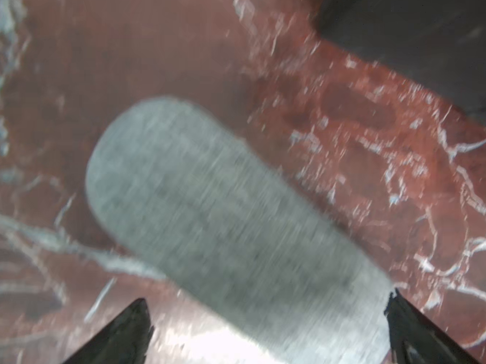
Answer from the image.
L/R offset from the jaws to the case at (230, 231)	0.02m left
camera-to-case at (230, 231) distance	0.13m
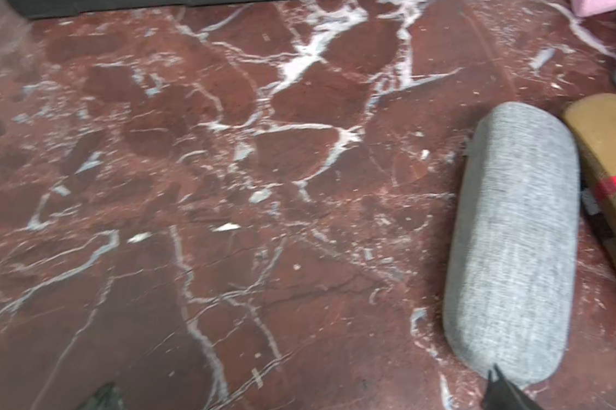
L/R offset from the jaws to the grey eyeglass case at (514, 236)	0.11m right
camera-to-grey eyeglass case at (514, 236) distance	0.20m
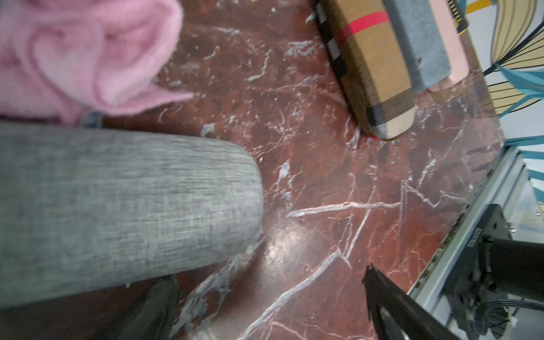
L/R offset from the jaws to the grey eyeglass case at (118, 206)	0.06m left
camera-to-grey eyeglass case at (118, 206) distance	0.07m
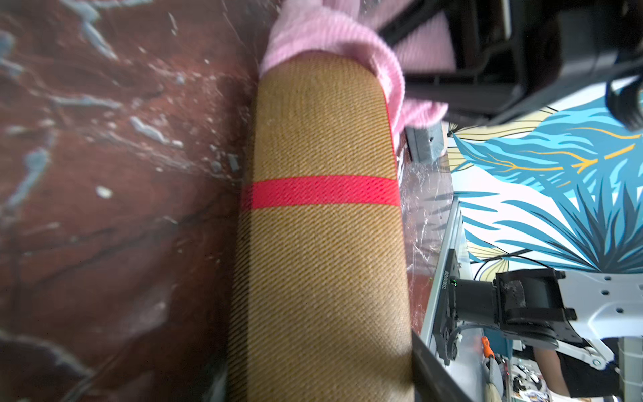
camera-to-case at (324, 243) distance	0.07m
